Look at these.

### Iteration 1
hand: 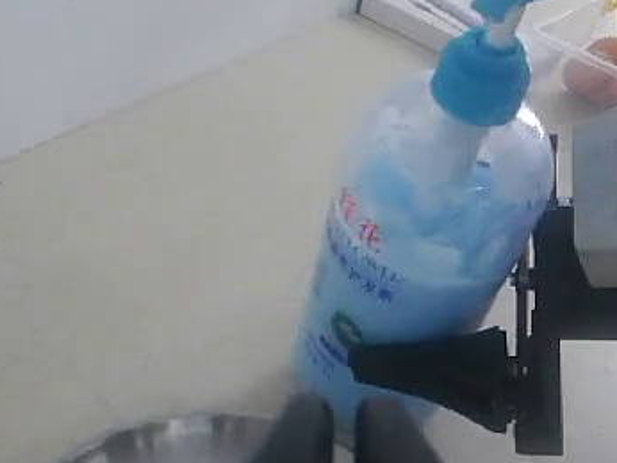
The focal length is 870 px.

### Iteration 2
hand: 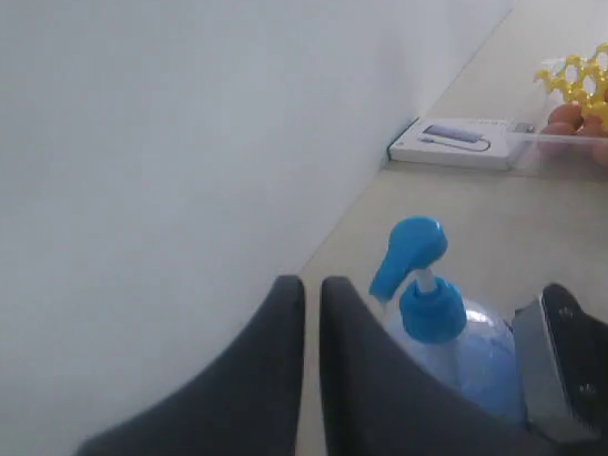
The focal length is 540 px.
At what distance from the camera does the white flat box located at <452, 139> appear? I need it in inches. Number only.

32.9

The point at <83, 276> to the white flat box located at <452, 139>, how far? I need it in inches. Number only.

23.6

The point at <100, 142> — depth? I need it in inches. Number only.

16.3

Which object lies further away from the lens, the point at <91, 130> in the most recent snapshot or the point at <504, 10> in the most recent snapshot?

point at <504, 10> in the most recent snapshot

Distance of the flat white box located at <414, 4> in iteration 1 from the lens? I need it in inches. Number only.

35.1

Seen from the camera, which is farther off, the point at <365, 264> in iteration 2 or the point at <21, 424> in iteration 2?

point at <365, 264> in iteration 2

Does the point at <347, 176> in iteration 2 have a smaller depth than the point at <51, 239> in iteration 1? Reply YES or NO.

NO

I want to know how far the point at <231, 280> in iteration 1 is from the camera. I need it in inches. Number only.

20.8

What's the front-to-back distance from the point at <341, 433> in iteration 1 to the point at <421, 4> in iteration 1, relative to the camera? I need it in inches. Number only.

31.0

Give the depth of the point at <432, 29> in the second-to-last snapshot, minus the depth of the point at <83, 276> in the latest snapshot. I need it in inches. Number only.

17.7

